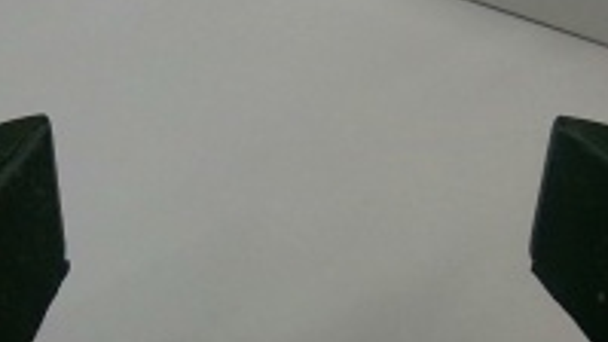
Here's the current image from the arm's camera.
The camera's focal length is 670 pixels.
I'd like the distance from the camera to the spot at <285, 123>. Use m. Close to 0.235 m.
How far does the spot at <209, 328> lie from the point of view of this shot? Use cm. Maybe 17.8 cm.
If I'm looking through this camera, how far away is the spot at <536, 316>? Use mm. The spot at <536, 316> sits about 186 mm away.
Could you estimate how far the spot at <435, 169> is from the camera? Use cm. Roughly 22.2 cm from the viewpoint.
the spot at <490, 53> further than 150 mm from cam yes
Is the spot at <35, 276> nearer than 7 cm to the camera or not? no
